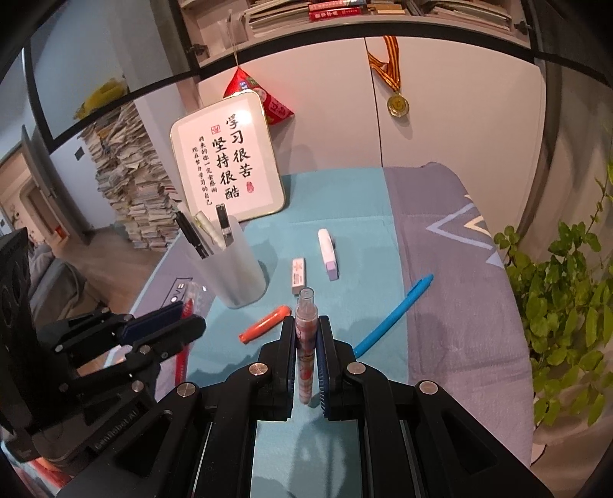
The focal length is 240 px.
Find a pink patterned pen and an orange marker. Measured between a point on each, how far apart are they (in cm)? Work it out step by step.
Pink patterned pen: pixel (307, 345), depth ≈ 10.7 cm
Orange marker: pixel (264, 324), depth ≈ 25.9 cm
Gap across the image ≈ 5.6 cm
Depth gap = 25.9 − 10.7 = 15.2 cm
Distance = √(gap across the image² + depth gap²) = √(5.6² + 15.2²) = 16.2 cm
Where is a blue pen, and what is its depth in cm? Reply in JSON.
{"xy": [395, 314], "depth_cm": 23.3}
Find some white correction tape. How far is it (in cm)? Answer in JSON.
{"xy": [328, 253], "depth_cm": 29.4}
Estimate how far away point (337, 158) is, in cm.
65.0
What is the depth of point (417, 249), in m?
0.292
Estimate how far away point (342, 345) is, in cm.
9.5
